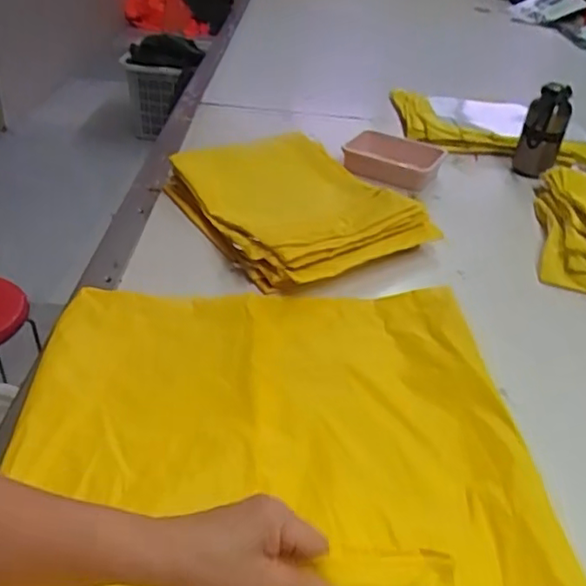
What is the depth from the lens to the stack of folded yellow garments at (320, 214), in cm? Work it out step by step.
Edge pixels: (171, 158), (441, 237)
Physical size parallel to the image plane: about 44.3 cm
Apparent size = sqrt((441 - 171)^2 + (237 - 158)^2) = 281 px
Focal length: about 610 px
Distance = focal length * physical size / apparent size = 610 * 44.3 / 281 = 96.2 cm
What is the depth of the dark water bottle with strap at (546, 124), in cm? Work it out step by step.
Edge pixels: (559, 83), (528, 177)
Physical size parallel to the image plane: about 19.6 cm
Apparent size = sqrt((559 - 528)^2 + (177 - 83)^2) = 99 px
Distance = focal length * physical size / apparent size = 610 * 19.6 / 99 = 120.8 cm
